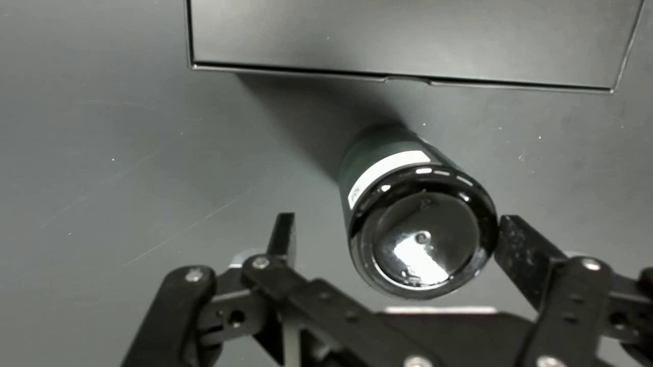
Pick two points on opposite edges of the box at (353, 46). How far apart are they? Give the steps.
Physical size ≈ 19.9 cm
Edge pixels: (188, 46), (631, 46)
Apparent size = 631 − 188 = 443 px
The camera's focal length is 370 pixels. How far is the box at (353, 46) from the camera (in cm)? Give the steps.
Depth = focal length × physical size ÷ apparent size = 370 × 19.9 ÷ 443 = 16.6 cm
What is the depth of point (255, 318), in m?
0.115
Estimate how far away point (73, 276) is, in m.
0.289
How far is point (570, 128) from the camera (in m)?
0.263
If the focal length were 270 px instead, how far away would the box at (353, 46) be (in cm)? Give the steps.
Depth = focal length × physical size ÷ apparent size = 270 × 19.9 ÷ 443 = 12.1 cm
